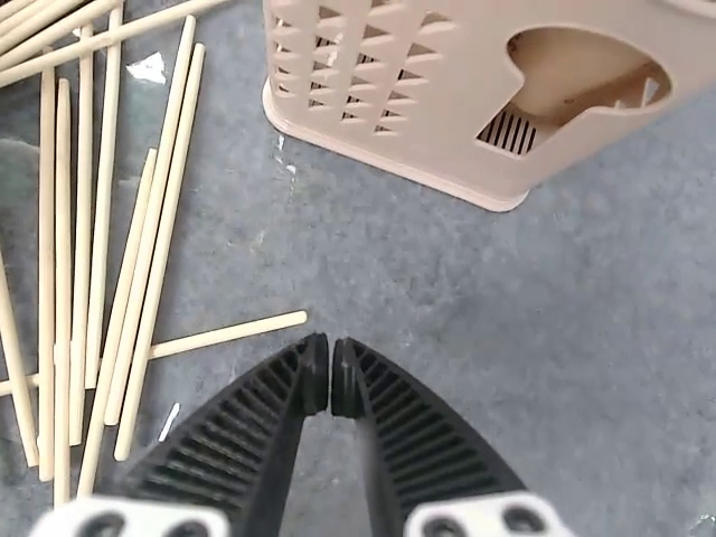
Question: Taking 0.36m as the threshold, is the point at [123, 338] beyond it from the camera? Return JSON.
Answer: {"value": false}

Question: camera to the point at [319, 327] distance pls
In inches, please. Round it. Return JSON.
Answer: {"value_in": 10}

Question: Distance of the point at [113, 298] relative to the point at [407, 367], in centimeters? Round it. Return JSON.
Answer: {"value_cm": 14}

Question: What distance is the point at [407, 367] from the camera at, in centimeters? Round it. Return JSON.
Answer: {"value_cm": 25}

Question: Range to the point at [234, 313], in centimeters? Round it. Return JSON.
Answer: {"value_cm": 24}

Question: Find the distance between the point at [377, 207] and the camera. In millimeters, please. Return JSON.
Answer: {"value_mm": 256}

